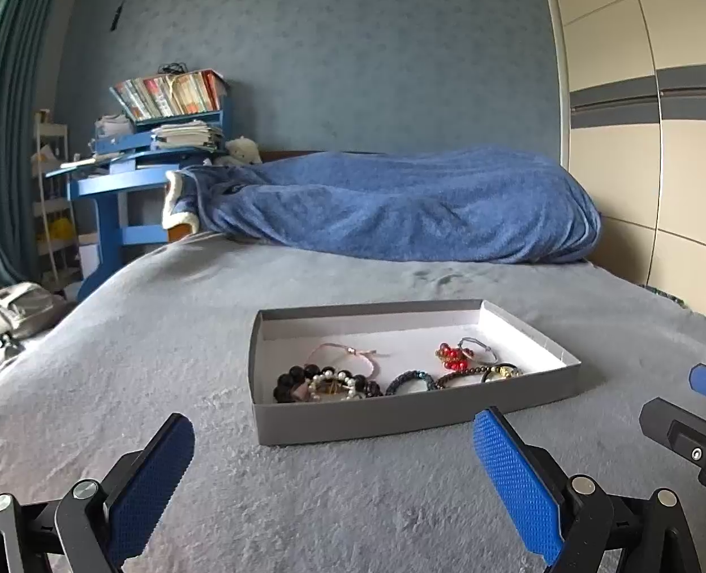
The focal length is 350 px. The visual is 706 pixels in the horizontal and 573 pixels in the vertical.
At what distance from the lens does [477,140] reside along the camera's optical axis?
1.733 meters

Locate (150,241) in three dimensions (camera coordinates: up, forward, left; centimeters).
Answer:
(25.9, 161.6, 106.2)

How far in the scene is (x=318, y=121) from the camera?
5.430ft

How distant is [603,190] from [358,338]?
1.816 metres

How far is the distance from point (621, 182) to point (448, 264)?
127.5cm

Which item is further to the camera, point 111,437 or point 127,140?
point 127,140

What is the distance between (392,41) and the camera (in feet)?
5.073

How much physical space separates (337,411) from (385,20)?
203.2cm

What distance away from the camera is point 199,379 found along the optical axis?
0.295 meters

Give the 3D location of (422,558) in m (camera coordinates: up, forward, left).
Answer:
(-0.137, 0.136, -0.038)

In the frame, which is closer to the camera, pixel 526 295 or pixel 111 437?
pixel 111 437

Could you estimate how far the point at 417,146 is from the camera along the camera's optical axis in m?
1.725

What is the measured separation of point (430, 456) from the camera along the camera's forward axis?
216 millimetres

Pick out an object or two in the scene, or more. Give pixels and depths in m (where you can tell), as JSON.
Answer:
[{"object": "black bead bracelet", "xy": [297, 378]}, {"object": "pink cord bracelet", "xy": [347, 354]}, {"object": "shallow grey box lid", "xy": [414, 419], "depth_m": 0.237}, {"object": "bag", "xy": [18, 306]}, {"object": "dark blue bead bracelet", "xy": [412, 381]}, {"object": "blue blanket", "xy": [392, 210], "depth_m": 0.991}]

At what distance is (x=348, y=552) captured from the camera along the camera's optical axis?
0.140 metres

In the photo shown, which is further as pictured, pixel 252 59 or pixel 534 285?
pixel 252 59

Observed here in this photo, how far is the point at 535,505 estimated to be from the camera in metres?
0.064

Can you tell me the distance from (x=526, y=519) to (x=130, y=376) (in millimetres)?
337
